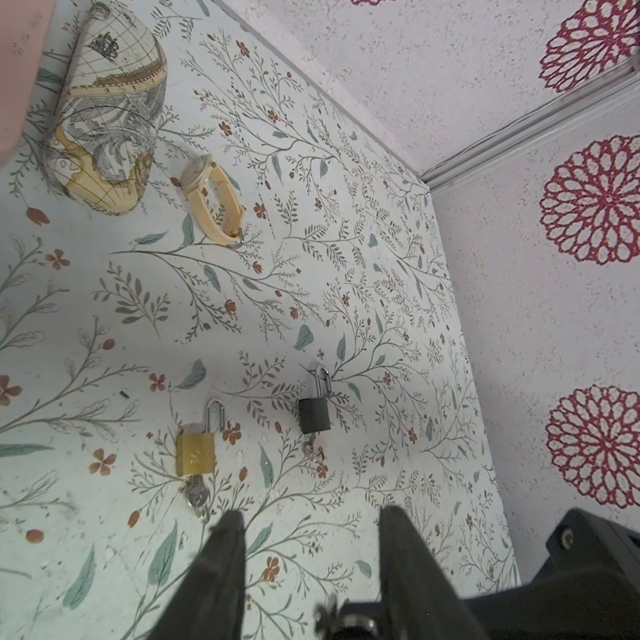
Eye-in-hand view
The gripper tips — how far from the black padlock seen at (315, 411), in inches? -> 10.7 in
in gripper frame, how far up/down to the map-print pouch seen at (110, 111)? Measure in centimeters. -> up: 7.3 cm
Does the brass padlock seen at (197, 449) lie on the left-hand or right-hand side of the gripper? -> left
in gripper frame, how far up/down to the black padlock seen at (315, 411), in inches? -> down: 6.3 in
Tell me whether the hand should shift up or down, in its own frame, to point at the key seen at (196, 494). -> down
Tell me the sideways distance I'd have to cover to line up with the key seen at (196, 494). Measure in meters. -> left: 0.076 m
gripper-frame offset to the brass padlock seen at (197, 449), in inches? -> left: 3.0 in, then down: 4.5 in, then forward: 5.3 in
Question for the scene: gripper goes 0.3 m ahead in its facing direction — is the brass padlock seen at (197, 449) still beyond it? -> no
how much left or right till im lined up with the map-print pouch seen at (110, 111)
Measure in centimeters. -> left: 12.8 cm
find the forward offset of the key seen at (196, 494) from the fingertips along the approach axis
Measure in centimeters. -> 12.1 cm
